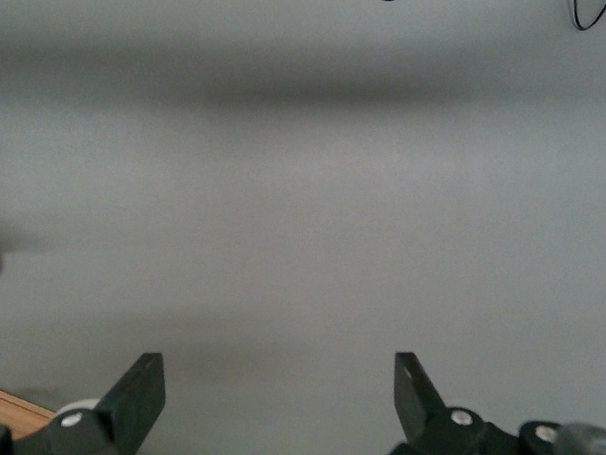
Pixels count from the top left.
* **3D dist point column 478, row 281 to point column 169, row 344:** 47.6 centimeters
* **range to point column 382, row 228:** 59.4 centimeters
* **distance from point column 232, row 403 to point column 382, row 228:** 35.7 centimeters
* **depth reading for point column 169, row 344:** 61.8 centimeters
